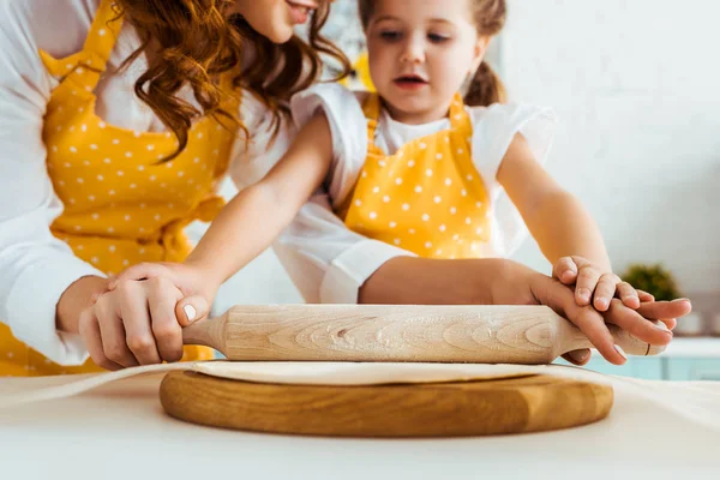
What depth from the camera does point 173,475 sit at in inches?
13.9

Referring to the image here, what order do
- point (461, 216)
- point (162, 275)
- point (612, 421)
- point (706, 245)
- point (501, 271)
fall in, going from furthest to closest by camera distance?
point (706, 245)
point (461, 216)
point (501, 271)
point (162, 275)
point (612, 421)

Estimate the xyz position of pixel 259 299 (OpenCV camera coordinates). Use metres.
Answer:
(-0.33, 0.20, 2.66)

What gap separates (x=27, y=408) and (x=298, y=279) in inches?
21.4

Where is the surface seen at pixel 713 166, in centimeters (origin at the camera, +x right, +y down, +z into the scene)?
(119, -25, 271)

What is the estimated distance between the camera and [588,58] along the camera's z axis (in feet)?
8.94

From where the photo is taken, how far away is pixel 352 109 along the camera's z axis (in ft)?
3.39

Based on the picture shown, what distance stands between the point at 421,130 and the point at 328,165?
0.13 m

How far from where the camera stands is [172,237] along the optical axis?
3.62ft

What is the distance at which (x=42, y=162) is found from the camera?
3.06 feet

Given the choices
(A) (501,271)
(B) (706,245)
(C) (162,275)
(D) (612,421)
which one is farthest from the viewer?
(B) (706,245)

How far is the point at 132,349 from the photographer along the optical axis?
60cm

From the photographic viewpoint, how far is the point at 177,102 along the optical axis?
903mm

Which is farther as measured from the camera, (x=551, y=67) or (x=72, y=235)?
(x=551, y=67)

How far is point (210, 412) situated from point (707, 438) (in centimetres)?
28

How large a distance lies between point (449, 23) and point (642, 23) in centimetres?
195

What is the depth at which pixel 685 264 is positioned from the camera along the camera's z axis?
2.69 metres

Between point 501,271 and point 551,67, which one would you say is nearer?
point 501,271

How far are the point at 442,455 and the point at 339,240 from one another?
60 centimetres

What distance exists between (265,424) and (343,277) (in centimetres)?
50

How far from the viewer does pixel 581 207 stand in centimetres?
86

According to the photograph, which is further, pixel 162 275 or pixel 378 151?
pixel 378 151

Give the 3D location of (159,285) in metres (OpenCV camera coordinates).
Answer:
(-0.15, 0.03, 0.61)
